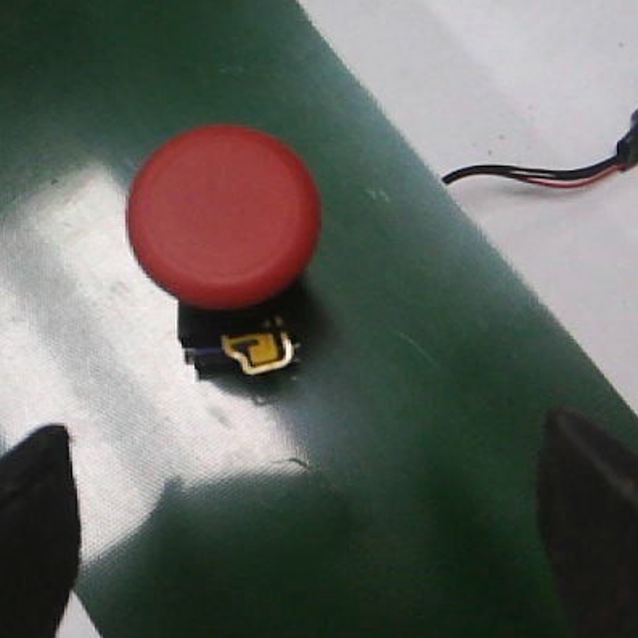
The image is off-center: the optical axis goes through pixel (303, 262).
Prompt: Hey, could you tell me where the red button sits relative to the gripper camera? Give me x, y, z in metres, with the axes defined as x right, y down, z forward.
Response: (-0.016, -0.013, 0.161)

